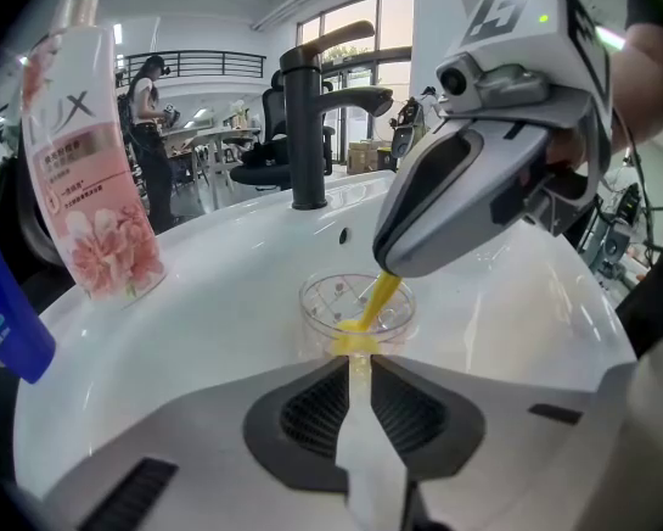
Who's closer to the camera, point 385,381 or point 247,292?
[A] point 385,381
[B] point 247,292
Answer:
[A] point 385,381
What distance separates point 191,290 from the camera?
[A] 56 mm
[B] 112 mm
[C] 28 mm
[D] 224 mm
Answer:
[B] 112 mm
Relative to point 500,225, how far back does point 262,255 sit?
[A] 89 mm
[B] 181 mm
[C] 44 mm
[D] 368 mm
Answer:
[A] 89 mm
Tell me how far into the scene point 256,246 sits, measured from the camera.
[A] 81 mm
[B] 43 mm
[C] 154 mm
Answer:
[C] 154 mm
Point 262,255 from point 500,225, distance?
[A] 258 mm
[B] 161 mm
[C] 101 mm
Answer:
[B] 161 mm
